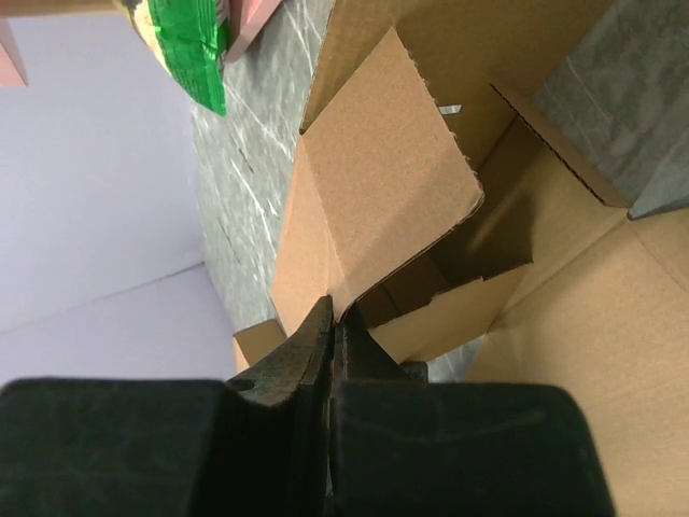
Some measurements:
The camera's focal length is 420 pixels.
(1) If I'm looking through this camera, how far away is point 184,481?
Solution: Somewhere near 3.0cm.
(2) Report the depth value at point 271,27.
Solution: I'd say 33.9cm.
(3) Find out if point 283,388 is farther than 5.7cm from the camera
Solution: yes
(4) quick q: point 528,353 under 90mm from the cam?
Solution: no
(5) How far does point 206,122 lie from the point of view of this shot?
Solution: That's 59.3cm.
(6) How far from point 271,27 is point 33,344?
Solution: Approximately 83.3cm.
